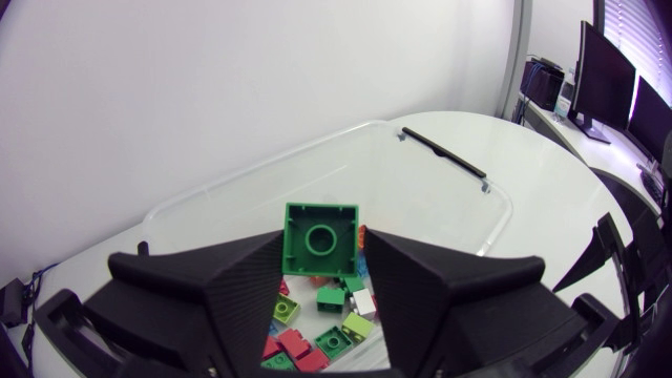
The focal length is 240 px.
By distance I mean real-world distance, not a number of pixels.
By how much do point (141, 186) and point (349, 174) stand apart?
0.40 metres

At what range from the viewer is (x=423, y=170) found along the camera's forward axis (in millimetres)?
238

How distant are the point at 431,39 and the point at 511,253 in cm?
63.9

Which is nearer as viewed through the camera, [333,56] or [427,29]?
[333,56]

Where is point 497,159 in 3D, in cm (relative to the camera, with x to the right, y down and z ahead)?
(44.0, -3.2, 49.8)

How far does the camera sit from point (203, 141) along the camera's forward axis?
41.0 centimetres

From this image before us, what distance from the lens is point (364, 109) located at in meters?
0.61

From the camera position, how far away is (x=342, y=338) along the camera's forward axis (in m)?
0.22

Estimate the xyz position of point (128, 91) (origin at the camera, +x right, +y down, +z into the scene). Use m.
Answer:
(-0.329, -0.132, 0.278)

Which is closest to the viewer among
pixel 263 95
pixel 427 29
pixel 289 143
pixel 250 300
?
pixel 250 300

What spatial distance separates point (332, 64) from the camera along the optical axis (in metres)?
0.49

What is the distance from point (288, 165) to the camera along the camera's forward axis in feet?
0.76

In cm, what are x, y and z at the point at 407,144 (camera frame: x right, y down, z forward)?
(8.8, -2.9, 24.6)

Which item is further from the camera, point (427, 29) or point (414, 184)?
point (427, 29)

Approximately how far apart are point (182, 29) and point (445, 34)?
763 millimetres

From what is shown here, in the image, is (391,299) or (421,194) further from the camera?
(421,194)

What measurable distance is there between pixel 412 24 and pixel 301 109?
1.322 feet

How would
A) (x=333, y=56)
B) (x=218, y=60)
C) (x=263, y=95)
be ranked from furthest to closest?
(x=333, y=56) → (x=263, y=95) → (x=218, y=60)

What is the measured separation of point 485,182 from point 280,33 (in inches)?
16.16

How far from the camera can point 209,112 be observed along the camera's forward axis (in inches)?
15.42

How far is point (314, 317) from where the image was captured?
256 mm

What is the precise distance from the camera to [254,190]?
219mm

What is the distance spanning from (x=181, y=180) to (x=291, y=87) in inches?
11.59
